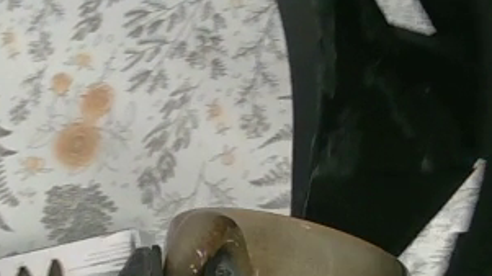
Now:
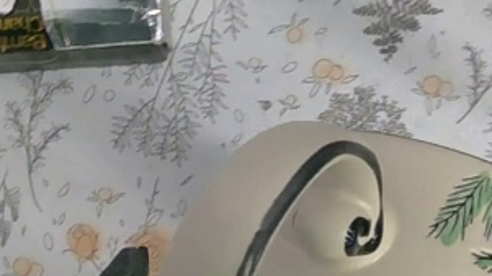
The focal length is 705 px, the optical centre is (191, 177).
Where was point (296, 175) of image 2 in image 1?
moved
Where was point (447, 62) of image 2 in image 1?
hidden
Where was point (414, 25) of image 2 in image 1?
hidden
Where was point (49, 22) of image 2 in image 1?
out of view
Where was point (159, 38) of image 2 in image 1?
out of view
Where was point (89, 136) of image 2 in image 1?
out of view
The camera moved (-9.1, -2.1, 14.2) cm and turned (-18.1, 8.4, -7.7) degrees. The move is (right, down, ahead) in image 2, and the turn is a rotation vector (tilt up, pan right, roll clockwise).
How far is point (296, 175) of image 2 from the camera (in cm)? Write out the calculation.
Match in image 1: it moved, so can't triangulate
Estimated depth: about 12.8 cm
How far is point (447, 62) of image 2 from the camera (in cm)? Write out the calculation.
Match in image 1: hidden, so can't triangulate
Estimated depth: about 38.4 cm
